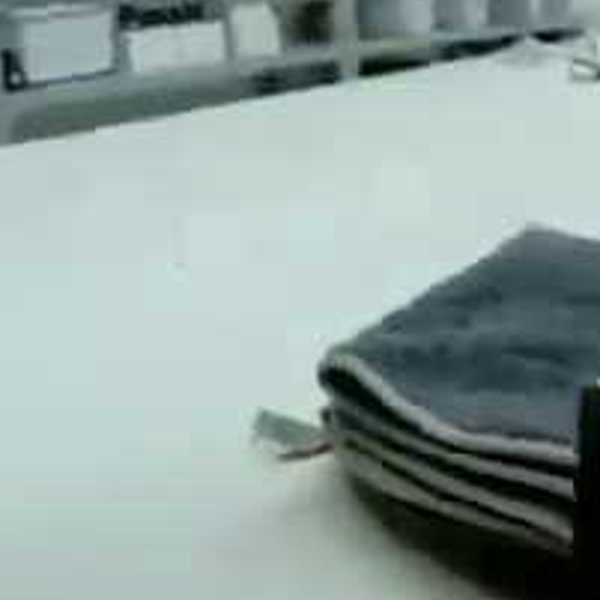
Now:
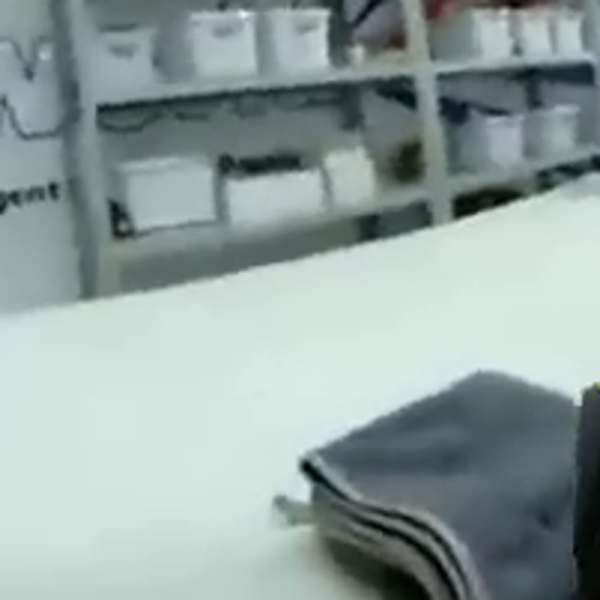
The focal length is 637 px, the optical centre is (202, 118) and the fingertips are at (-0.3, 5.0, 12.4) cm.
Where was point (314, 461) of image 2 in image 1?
[348, 364]
